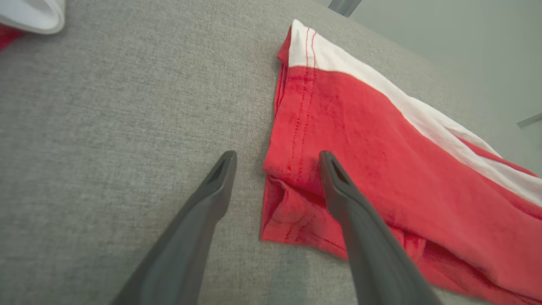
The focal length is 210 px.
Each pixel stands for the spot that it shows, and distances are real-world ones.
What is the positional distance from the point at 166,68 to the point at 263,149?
2.80 inches

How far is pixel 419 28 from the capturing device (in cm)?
61.7

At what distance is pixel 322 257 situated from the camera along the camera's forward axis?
0.344 ft

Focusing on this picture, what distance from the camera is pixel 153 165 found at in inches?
3.62

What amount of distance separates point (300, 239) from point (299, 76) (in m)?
0.10

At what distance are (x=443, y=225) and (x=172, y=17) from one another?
0.689 ft

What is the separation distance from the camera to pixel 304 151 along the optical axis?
0.11 metres

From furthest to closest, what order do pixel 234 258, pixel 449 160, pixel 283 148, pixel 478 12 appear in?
pixel 478 12
pixel 449 160
pixel 283 148
pixel 234 258

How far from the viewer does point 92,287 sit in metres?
0.07

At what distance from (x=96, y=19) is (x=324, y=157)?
147 mm

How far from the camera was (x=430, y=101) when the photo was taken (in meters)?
0.24

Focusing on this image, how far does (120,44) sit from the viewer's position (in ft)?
0.36

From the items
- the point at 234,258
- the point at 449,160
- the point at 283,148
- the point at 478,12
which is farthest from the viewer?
the point at 478,12

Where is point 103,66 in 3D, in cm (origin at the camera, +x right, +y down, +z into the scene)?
(-8.5, -4.0, 10.2)

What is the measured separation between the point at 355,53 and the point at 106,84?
0.22 meters

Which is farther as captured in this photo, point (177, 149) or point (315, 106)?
point (315, 106)

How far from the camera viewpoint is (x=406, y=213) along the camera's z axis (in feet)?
0.35

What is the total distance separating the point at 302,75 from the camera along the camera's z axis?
0.13 meters

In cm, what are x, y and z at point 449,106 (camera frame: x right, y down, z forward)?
(23.1, -5.0, 26.1)

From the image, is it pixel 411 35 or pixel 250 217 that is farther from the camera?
pixel 411 35

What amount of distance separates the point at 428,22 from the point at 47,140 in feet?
2.79

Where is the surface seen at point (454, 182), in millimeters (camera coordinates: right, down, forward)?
(123, 25, 136)

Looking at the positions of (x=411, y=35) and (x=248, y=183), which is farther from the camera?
(x=411, y=35)
